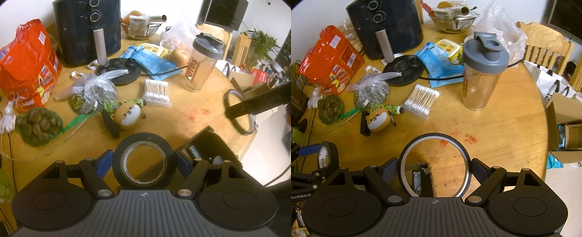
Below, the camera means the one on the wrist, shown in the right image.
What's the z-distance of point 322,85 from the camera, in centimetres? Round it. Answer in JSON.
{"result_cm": 35}
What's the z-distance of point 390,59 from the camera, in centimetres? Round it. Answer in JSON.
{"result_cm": 42}
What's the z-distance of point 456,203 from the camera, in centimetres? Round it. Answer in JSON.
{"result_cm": 5}
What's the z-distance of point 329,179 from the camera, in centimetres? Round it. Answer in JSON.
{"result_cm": 6}
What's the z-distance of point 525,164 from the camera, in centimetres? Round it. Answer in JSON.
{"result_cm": 28}
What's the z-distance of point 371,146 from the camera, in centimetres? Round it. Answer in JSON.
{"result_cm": 34}
